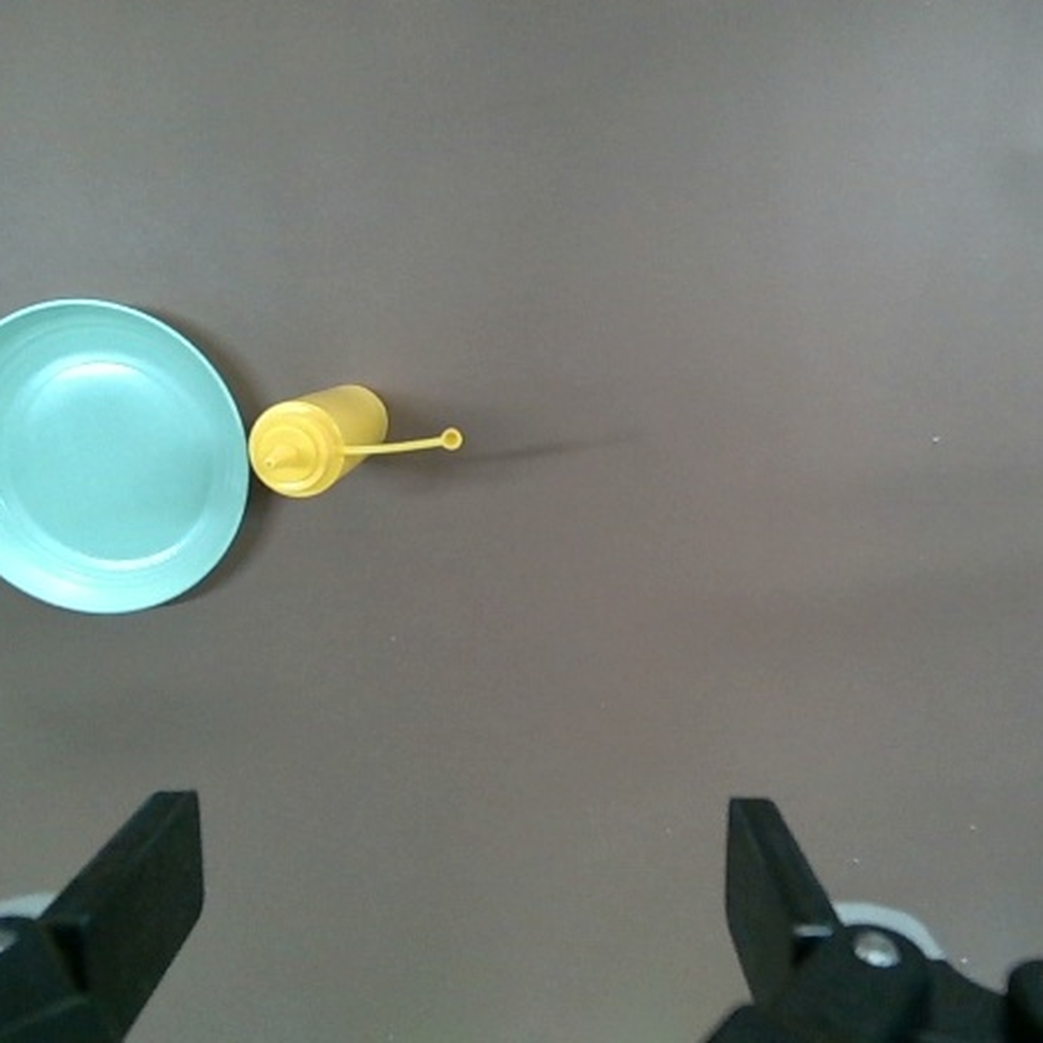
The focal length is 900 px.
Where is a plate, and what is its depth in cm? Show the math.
Position in the image: (89, 437)
Endpoints: (90, 300), (90, 612)
Span in the image = 612 - 300 = 312 px
True span: about 19.8 cm
Distance = focal length * true span / span in the image = 900 * 19.8 / 312 = 57.1 cm
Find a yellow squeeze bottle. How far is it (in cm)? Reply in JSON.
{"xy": [317, 437], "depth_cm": 43.3}
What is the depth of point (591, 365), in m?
0.57
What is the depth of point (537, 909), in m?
0.64
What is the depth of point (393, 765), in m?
0.62
